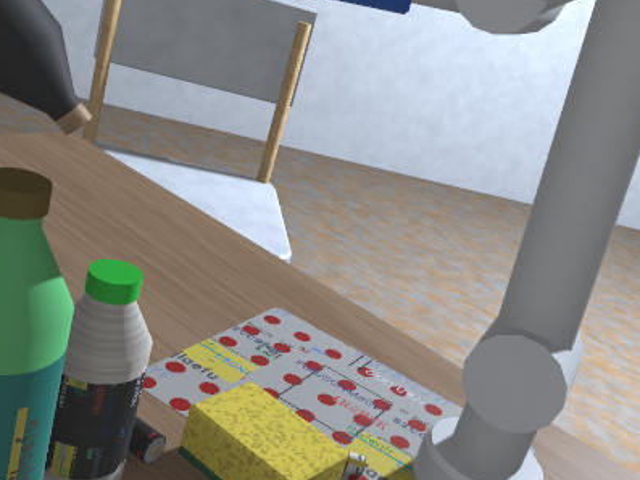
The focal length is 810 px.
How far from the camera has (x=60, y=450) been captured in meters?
0.472

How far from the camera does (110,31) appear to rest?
1642 mm

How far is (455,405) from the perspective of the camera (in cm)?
71.0

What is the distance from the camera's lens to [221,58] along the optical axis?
67.14 inches

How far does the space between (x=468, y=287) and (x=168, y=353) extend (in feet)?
7.532

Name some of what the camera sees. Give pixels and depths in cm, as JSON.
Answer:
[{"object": "bottle", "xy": [99, 385], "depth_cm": 45.6}, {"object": "sponge", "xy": [263, 455], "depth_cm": 50.7}]

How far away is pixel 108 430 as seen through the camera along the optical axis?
0.473m

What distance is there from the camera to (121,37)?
5.451 feet

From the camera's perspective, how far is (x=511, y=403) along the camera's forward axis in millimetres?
532

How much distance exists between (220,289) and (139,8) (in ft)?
3.376

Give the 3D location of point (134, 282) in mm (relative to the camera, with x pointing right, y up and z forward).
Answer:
(-103, -24, 455)

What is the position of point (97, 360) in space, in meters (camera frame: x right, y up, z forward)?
(-0.123, -0.066, 0.450)

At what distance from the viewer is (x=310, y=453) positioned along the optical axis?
1.710ft
